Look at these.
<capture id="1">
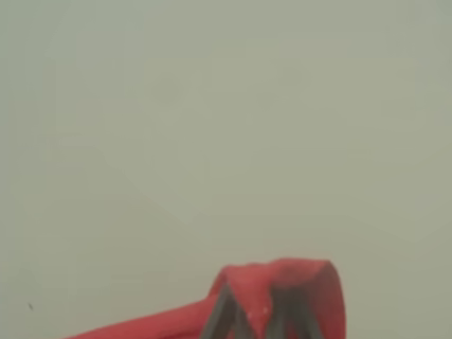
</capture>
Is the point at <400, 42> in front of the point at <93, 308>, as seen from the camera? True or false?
true
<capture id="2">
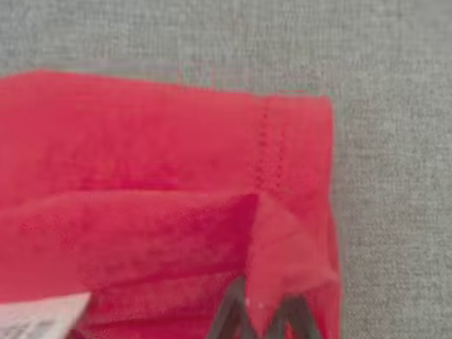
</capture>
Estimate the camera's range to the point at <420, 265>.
approximately 14.3 cm
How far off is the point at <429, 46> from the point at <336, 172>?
approximately 5.2 cm
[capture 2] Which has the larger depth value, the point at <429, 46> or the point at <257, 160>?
the point at <429, 46>
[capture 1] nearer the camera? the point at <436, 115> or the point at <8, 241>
the point at <436, 115>
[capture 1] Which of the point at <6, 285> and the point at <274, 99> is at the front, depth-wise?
the point at <274, 99>
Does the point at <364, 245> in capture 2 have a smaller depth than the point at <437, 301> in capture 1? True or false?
true
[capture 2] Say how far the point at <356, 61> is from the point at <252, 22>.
approximately 3.4 cm
